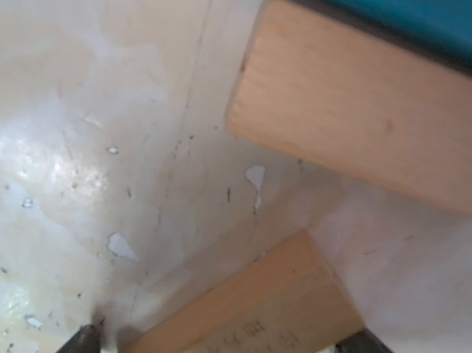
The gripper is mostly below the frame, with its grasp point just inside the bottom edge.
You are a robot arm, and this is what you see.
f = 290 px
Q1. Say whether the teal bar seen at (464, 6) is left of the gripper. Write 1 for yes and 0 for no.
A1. 0

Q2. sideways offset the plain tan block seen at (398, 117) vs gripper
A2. Close to 35 millimeters to the right.

